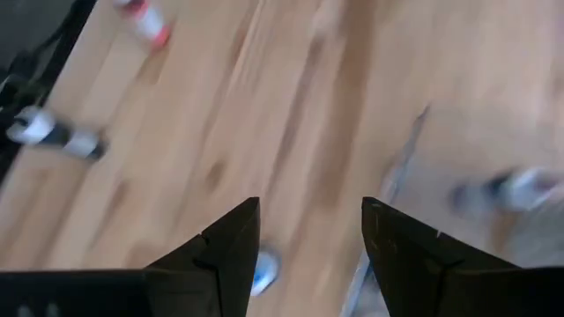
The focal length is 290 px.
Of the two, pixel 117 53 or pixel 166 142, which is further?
pixel 117 53

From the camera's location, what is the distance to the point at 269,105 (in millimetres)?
366

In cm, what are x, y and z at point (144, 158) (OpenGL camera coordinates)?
(-17.6, 0.0, -35.4)

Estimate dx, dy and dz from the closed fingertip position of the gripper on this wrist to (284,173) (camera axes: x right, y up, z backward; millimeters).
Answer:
(-13, 1, -237)

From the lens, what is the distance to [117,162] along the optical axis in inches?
13.90

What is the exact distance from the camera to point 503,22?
0.384m

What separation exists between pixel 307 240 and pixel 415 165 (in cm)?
15.8

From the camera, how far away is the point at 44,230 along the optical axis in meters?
0.335

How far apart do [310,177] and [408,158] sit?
0.397 feet

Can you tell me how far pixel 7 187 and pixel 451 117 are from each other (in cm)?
55.7

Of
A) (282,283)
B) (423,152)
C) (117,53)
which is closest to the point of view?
(282,283)

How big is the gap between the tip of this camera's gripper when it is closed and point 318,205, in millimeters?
232

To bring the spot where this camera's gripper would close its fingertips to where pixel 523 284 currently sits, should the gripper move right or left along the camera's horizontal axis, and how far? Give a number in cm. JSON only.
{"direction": "right", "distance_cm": 2.4}

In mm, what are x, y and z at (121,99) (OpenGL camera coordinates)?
(-217, 77, -372)

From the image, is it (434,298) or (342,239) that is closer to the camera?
(434,298)

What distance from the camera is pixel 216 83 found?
1.227 ft

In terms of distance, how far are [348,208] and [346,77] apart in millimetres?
169

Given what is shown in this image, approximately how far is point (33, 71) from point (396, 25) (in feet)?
1.579

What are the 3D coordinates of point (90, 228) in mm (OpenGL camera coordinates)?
(-233, -82, -335)

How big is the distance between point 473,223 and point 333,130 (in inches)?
7.64

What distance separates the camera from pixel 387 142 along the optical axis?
35.2cm

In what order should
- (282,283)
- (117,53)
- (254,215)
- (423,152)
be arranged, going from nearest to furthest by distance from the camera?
(254,215) < (282,283) < (423,152) < (117,53)

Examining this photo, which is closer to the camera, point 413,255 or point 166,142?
point 413,255

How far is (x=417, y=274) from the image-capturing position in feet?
0.226

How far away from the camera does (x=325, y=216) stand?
13.13 inches

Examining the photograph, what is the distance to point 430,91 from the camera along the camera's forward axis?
365 mm

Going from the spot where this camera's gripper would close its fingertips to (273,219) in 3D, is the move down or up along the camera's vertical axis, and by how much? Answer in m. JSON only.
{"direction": "down", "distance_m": 0.053}
